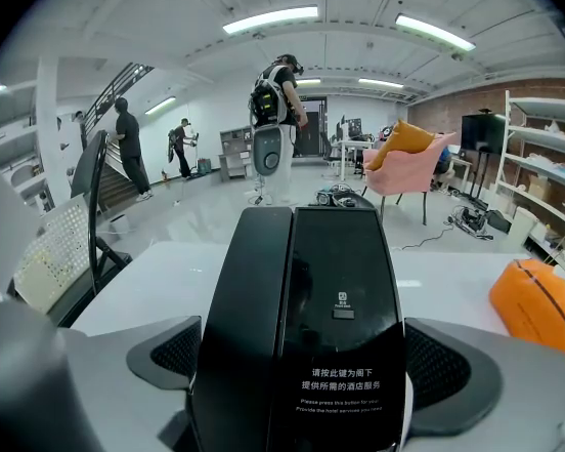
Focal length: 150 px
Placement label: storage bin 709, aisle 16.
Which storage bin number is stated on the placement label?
The label states storage bin 709.
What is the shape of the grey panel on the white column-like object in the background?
A rounded oval.
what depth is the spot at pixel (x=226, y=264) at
108 mm
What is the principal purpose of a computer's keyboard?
A keyboard allows the user to enter text and commands into a computer.
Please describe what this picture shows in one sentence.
A glossy black device bearing Chinese and English text about hotel services stands on a white surface in the foreground, with several people, a pink chair and shelving in the large room behind it.
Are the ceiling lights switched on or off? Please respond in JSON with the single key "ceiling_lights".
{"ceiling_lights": "on"}
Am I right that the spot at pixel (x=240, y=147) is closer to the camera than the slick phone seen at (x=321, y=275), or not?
No
